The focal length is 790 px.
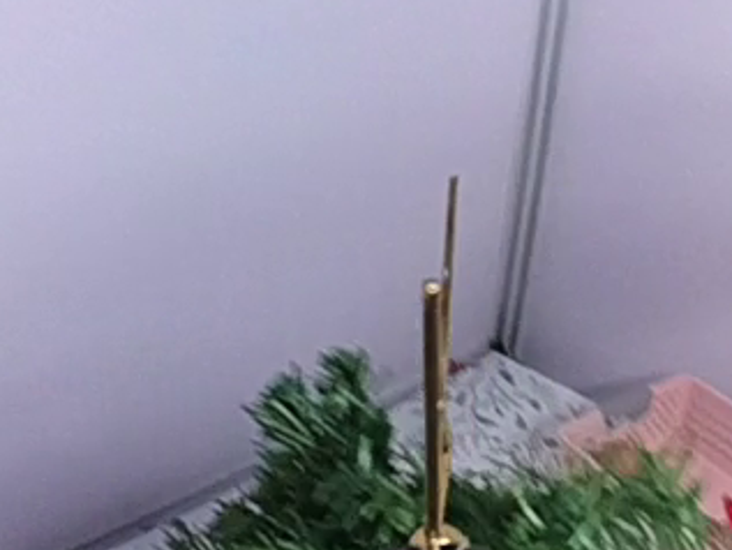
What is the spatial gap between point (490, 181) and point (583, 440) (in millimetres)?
331

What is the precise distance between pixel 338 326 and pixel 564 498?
24.19 inches

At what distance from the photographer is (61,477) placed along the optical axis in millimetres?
644

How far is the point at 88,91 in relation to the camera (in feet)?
1.758

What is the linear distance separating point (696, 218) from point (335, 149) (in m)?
0.409

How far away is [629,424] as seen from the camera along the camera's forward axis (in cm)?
80.1

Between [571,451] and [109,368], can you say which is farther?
[571,451]

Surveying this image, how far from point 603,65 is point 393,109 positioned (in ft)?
0.895

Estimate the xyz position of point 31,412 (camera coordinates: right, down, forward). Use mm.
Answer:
(-273, 116, 601)

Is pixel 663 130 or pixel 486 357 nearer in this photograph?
pixel 663 130

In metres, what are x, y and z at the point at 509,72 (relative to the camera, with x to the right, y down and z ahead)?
(0.164, -0.232, 0.875)

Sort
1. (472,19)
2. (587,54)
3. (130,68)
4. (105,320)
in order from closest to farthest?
(130,68) < (105,320) < (472,19) < (587,54)

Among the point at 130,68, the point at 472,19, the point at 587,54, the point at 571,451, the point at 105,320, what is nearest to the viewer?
the point at 130,68

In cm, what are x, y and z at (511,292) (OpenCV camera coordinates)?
(19.2, 2.4, 103.2)

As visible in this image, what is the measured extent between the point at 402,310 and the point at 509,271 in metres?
0.193

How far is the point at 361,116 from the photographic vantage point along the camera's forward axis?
74.0 centimetres

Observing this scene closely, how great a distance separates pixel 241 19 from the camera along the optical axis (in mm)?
603

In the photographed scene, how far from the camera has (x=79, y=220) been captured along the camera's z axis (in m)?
0.571

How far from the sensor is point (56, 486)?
0.643 m

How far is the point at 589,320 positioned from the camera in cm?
96.8

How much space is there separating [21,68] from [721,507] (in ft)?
2.507

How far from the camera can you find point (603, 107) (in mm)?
870

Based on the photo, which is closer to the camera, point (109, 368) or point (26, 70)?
point (26, 70)
